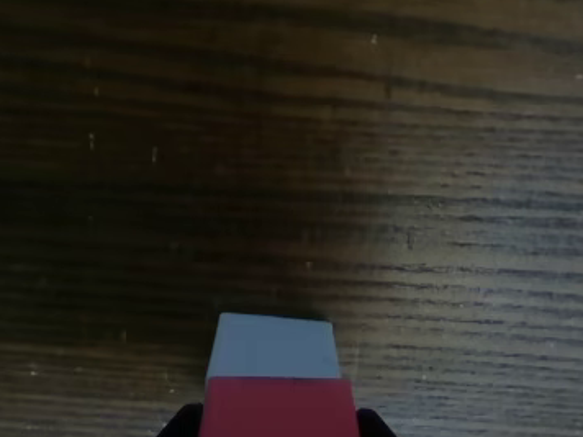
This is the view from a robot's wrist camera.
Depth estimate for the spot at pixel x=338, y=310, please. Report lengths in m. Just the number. 0.121
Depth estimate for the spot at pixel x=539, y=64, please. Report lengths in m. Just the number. 0.108
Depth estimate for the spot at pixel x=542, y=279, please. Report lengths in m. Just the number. 0.121
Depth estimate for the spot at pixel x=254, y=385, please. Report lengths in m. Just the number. 0.087
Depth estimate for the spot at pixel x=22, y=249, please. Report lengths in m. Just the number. 0.115
